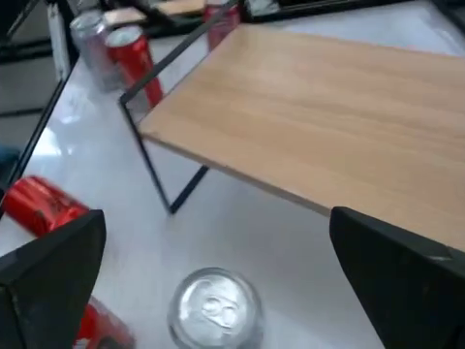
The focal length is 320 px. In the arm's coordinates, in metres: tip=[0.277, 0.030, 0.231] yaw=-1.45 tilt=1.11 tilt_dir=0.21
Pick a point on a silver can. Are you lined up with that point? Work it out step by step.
Silver can: at (214, 310)
Where the gripper would land if lowered straight down: (242, 329)
Error right in the picture ≈ -0.017 m
Error up in the picture ≈ 0.012 m
Picture right, in the arm's axes = (cos(yaw), sin(yaw)) = (cos(-1.45), sin(-1.45)) = (0.121, -0.993)
Picture up, in the arm's axes = (-sin(yaw), cos(yaw)) = (0.993, 0.121)
Move = error right × picture right + error up × picture up = -0.017 × (0.121, -0.993) + 0.012 × (0.993, 0.121) = (0.010, 0.018) m
New position = tip + move = (0.277, 0.030) + (0.010, 0.018) = (0.287, 0.048) m
Length of the move = √(0.010² + 0.018²) = 0.021 m
Lined up (within 0.02 m)? 0.021 ≥ 0.02, so no
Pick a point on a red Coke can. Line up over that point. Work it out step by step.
Red Coke can: at (40, 206)
Where the gripper would land if lowered straight down: (242, 329)
Error right in the picture ≈ -0.215 m
Error up in the picture ≈ 0.155 m
Picture right, in the arm's axes = (cos(yaw), sin(yaw)) = (cos(-1.45), sin(-1.45)) = (0.121, -0.993)
Picture up, in the arm's axes = (-sin(yaw), cos(yaw)) = (0.993, 0.121)
Move = error right × picture right + error up × picture up = -0.215 × (0.121, -0.993) + 0.155 × (0.993, 0.121) = (0.128, 0.232) m
New position = tip + move = (0.277, 0.030) + (0.128, 0.232) = (0.405, 0.262) m
Length of the move = √(0.128² + 0.232²) = 0.265 m
Lined up before the move (within 0.02 m)? 0.265 ≥ 0.02, so no
